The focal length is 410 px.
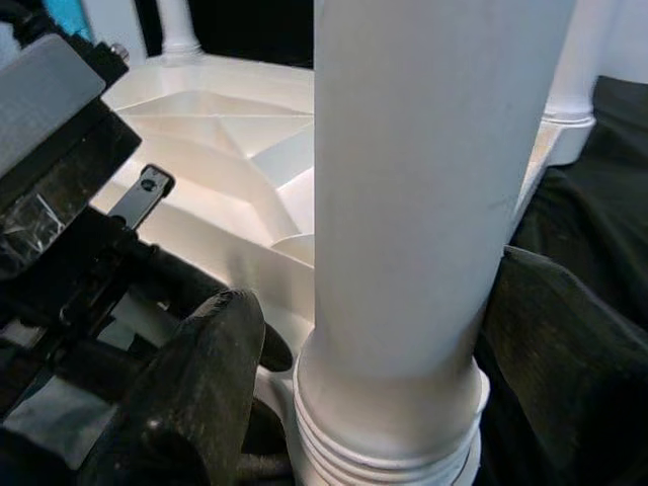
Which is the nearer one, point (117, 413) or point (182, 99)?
point (117, 413)

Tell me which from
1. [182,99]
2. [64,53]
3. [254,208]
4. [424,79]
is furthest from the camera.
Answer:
[182,99]

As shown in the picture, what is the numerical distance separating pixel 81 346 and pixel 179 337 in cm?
5.9

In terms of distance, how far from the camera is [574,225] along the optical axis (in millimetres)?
310

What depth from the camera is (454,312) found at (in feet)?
0.235

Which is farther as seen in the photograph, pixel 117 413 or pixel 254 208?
pixel 254 208

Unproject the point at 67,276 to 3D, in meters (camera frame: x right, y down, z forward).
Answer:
(-0.063, 0.010, 0.102)

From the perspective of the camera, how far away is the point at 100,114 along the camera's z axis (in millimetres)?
83

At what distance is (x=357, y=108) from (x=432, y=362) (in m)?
0.047

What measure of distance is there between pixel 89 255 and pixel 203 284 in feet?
0.130

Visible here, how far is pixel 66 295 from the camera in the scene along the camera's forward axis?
0.100 metres

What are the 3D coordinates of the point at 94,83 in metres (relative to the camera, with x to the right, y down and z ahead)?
(-0.046, -0.031, 0.082)

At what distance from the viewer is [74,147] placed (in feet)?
0.257

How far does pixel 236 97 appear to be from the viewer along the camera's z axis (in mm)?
440

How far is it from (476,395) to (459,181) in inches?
2.11

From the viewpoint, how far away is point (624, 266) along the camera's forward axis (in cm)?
27.4

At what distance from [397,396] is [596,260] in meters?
0.264

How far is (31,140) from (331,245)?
55 millimetres

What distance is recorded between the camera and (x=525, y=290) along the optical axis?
0.245 ft

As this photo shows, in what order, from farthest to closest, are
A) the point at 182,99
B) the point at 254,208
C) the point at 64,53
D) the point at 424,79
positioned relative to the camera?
1. the point at 182,99
2. the point at 254,208
3. the point at 64,53
4. the point at 424,79

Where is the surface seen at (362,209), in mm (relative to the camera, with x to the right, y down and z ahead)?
(6, -4, 64)

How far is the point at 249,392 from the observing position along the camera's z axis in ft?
0.255

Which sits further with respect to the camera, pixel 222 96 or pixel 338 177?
pixel 222 96
